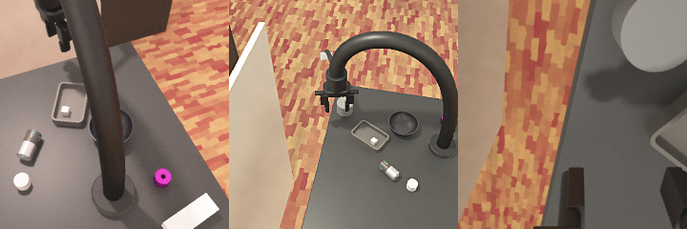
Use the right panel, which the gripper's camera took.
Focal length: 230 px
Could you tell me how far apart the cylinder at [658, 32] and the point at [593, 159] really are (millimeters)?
165 mm.
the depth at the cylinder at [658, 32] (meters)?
0.158 m.
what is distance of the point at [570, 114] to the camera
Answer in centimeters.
24.3 cm.
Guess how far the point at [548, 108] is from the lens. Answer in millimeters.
1290 mm.
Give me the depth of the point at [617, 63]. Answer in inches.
8.4 in.
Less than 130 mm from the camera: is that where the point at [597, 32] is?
No.
